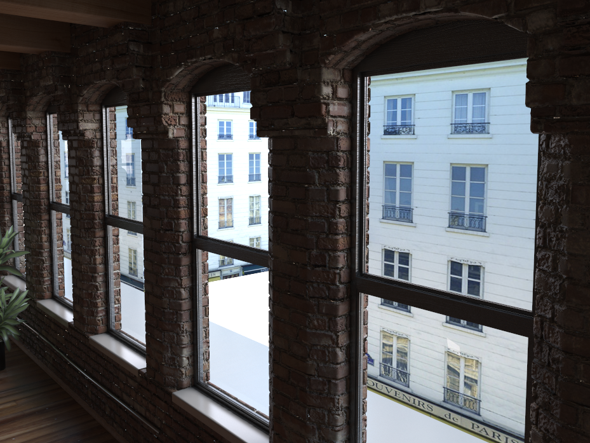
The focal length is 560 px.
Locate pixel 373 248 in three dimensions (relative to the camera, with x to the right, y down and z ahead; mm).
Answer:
(364, 123, 2636)

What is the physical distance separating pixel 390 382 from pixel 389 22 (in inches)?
61.9

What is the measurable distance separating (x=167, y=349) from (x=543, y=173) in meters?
2.84

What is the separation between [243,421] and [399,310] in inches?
57.8

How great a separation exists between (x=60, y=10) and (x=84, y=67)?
132cm

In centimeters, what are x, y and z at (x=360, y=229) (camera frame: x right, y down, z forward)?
(31, 4, 267)

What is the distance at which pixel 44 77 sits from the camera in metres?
4.69

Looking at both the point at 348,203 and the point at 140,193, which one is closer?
the point at 348,203

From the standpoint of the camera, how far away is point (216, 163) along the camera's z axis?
11.7 feet

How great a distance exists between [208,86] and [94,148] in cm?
176

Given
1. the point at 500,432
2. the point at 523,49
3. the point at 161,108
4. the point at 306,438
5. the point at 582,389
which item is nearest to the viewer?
the point at 582,389

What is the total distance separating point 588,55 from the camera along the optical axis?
5.32 ft

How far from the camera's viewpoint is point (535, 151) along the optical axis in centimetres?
201

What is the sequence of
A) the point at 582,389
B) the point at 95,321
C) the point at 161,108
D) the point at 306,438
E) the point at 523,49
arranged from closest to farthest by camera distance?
the point at 582,389 → the point at 523,49 → the point at 306,438 → the point at 161,108 → the point at 95,321

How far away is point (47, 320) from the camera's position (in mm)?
5797

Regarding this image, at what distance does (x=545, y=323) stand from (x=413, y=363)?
2.39 feet

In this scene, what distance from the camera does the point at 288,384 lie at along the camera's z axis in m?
2.89

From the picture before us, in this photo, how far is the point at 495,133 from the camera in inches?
83.4

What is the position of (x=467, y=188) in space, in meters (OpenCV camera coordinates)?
(0.68, -0.13, 2.23)

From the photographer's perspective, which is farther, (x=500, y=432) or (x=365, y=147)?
(x=365, y=147)

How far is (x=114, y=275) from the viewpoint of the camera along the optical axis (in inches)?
191

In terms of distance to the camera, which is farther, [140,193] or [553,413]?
[140,193]

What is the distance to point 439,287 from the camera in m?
2.38
